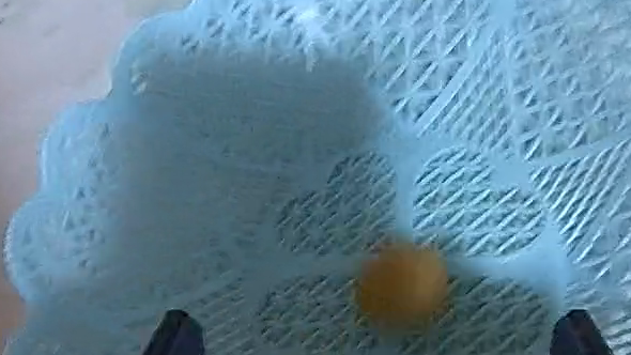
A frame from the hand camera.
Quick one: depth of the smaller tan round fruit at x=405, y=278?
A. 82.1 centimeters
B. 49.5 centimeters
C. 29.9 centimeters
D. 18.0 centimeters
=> D. 18.0 centimeters
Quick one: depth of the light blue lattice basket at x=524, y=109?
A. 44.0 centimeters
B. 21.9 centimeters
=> B. 21.9 centimeters
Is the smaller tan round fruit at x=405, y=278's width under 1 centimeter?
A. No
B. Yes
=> A. No
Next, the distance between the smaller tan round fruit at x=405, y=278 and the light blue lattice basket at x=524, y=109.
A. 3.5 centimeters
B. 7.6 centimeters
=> B. 7.6 centimeters
